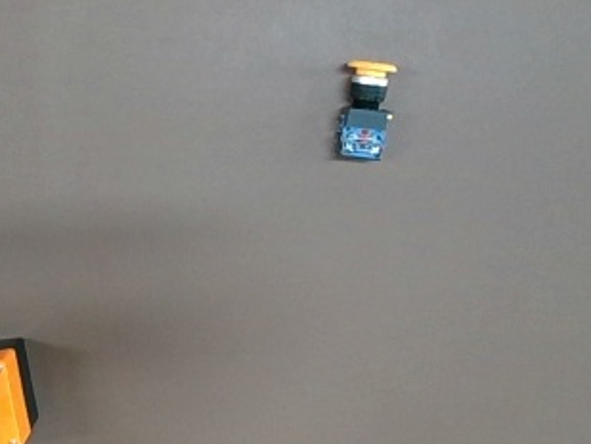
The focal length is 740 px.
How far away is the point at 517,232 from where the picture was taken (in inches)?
25.71

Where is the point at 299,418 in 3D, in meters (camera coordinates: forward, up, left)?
(0.658, -0.172, -0.002)

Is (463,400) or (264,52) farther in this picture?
(463,400)

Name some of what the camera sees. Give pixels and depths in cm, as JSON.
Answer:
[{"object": "button", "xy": [364, 111], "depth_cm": 59.9}]

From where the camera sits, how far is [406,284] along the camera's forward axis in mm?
649

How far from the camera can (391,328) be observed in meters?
0.65

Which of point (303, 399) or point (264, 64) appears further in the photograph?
point (303, 399)

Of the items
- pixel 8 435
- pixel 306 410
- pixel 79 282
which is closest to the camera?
pixel 8 435

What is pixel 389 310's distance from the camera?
65.2 cm

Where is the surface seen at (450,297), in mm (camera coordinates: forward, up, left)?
(656, -64, -130)

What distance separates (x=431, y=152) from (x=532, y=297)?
154mm

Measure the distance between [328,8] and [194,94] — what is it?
5.07 inches

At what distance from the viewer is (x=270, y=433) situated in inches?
25.89

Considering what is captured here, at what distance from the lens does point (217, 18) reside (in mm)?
596

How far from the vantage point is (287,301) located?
64.0cm

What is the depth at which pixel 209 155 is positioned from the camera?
24.14 inches

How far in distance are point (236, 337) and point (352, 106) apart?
0.718 feet

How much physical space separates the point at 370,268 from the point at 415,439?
0.525ft
